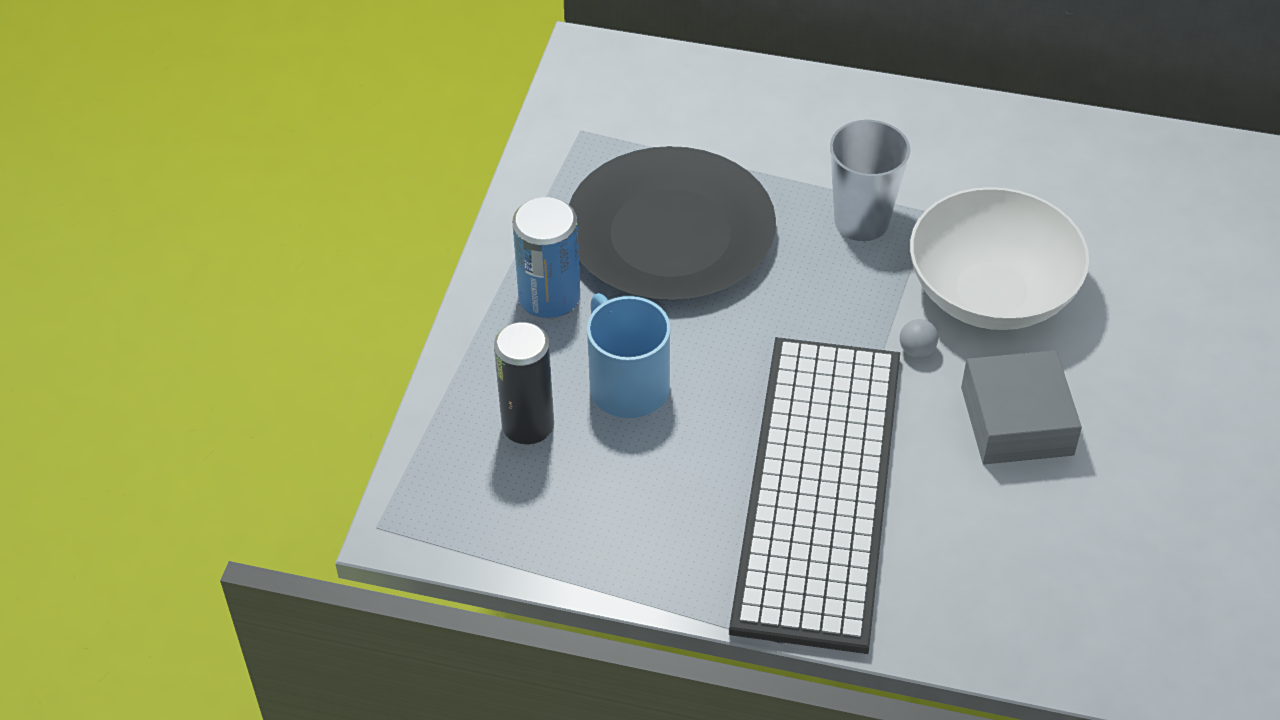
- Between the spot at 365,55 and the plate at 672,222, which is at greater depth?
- It's the spot at 365,55.
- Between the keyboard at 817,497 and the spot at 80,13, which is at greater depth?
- It's the spot at 80,13.
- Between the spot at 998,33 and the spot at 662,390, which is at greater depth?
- It's the spot at 998,33.
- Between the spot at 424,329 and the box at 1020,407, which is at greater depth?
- It's the spot at 424,329.
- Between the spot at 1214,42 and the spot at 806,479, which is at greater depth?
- It's the spot at 1214,42.
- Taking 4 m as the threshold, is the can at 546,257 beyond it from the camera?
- No
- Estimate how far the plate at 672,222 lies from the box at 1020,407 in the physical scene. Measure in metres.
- Close to 0.45 m.
